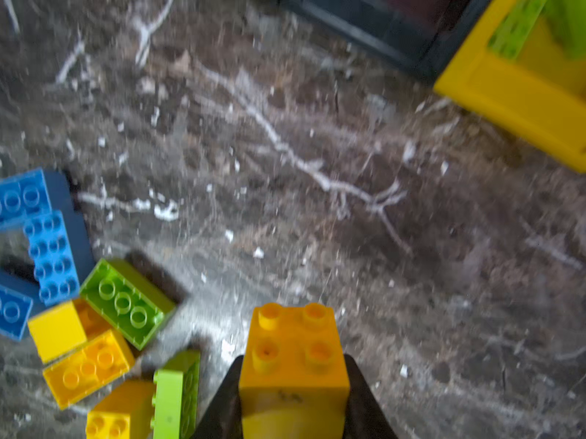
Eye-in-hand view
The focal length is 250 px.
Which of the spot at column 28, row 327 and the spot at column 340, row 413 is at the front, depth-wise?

The spot at column 340, row 413

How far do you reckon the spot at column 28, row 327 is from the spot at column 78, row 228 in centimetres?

8.0cm

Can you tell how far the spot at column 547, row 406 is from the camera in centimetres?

19.4cm

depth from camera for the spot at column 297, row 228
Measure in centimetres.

20.4cm

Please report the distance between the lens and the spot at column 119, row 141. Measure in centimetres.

21.1cm

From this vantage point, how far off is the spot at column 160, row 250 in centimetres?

20.8cm

